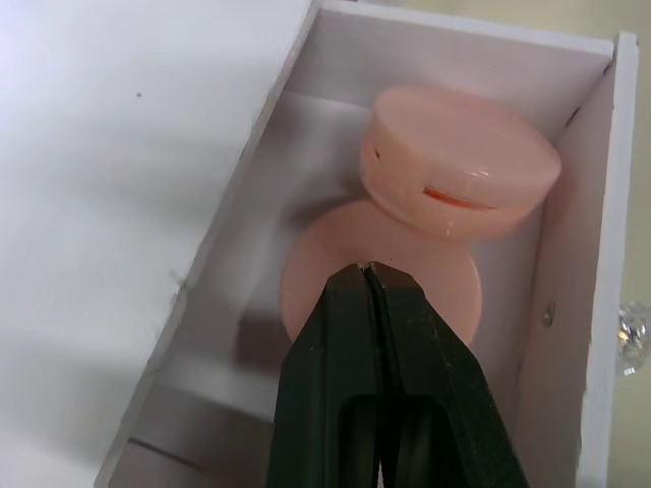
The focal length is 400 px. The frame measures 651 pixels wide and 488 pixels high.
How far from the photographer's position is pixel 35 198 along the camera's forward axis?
10.0 centimetres

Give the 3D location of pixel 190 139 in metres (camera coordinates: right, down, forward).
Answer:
(-0.034, -0.026, 0.101)

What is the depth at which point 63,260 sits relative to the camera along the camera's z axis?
92mm

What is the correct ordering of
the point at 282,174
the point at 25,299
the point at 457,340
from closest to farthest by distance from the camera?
the point at 457,340, the point at 25,299, the point at 282,174

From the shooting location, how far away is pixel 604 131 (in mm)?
100

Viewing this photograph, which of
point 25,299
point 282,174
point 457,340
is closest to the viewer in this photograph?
point 457,340

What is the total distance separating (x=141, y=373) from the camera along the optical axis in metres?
0.08

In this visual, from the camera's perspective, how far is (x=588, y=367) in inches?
2.99

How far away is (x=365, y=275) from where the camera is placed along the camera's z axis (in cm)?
9.0

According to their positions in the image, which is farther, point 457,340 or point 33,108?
point 33,108

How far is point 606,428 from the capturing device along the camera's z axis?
72mm

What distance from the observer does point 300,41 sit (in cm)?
11.1

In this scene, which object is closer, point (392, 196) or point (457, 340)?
point (457, 340)

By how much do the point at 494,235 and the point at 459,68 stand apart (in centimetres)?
5.2

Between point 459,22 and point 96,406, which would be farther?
point 459,22

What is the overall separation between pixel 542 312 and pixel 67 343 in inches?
4.72

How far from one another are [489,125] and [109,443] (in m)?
0.12

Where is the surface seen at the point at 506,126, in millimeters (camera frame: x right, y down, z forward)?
(50, -32, 111)

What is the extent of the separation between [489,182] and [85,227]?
0.315 feet

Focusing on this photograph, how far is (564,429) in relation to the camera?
0.08 m

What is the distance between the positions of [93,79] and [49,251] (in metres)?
0.05

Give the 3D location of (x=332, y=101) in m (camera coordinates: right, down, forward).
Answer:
(0.002, -0.052, 0.147)

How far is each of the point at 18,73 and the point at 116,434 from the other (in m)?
0.11
